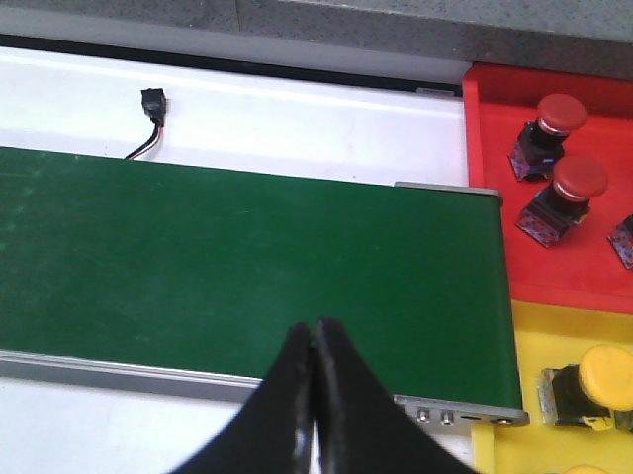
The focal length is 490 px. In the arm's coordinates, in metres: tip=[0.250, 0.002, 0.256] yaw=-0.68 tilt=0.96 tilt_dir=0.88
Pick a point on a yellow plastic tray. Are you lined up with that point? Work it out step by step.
Yellow plastic tray: pixel (555, 335)
Going straight down, the gripper lands at: (323, 470)
Offset right in the image: about 0.177 m
Offset up in the image: about 0.098 m
Image right, in the arm's axes = (cos(yaw), sin(yaw)) = (cos(-0.68), sin(-0.68)) = (0.778, -0.629)
Image up, in the arm's axes = (-sin(yaw), cos(yaw)) = (0.629, 0.778)
Move = offset right * image right + offset up * image up = 0.177 * (0.778, -0.629) + 0.098 * (0.629, 0.778) = (0.199, -0.035) m
New position = tip + move = (0.250, 0.002) + (0.199, -0.035) = (0.449, -0.033) m
Length of the move = sqrt(0.199^2 + (-0.035)^2) = 0.202 m
Lined up (within 0.02 m)? 0.202 >= 0.02, so no
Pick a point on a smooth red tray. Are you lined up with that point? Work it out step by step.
Smooth red tray: pixel (579, 272)
Going straight down, the gripper lands at: (323, 470)
Offset right in the image: about 0.212 m
Offset up in the image: about 0.152 m
Image right, in the arm's axes = (cos(yaw), sin(yaw)) = (cos(-0.68), sin(-0.68)) = (0.778, -0.629)
Image up, in the arm's axes = (-sin(yaw), cos(yaw)) = (0.629, 0.778)
Move = offset right * image right + offset up * image up = 0.212 * (0.778, -0.629) + 0.152 * (0.629, 0.778) = (0.261, -0.015) m
New position = tip + move = (0.250, 0.002) + (0.261, -0.015) = (0.511, -0.013) m
Length of the move = sqrt(0.261^2 + (-0.015)^2) = 0.261 m
Lined up (within 0.02 m)? 0.261 >= 0.02, so no
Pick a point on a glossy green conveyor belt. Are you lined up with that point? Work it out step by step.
Glossy green conveyor belt: pixel (136, 262)
Going straight down, the gripper lands at: (323, 470)
Offset right in the image: about -0.119 m
Offset up in the image: about 0.123 m
Image right, in the arm's axes = (cos(yaw), sin(yaw)) = (cos(-0.68), sin(-0.68)) = (0.778, -0.629)
Image up, in the arm's axes = (-sin(yaw), cos(yaw)) = (0.629, 0.778)
Move = offset right * image right + offset up * image up = -0.119 * (0.778, -0.629) + 0.123 * (0.629, 0.778) = (-0.015, 0.171) m
New position = tip + move = (0.250, 0.002) + (-0.015, 0.171) = (0.235, 0.173) m
Length of the move = sqrt((-0.015)^2 + 0.171^2) = 0.172 m
Lined up (within 0.02 m)? 0.172 >= 0.02, so no
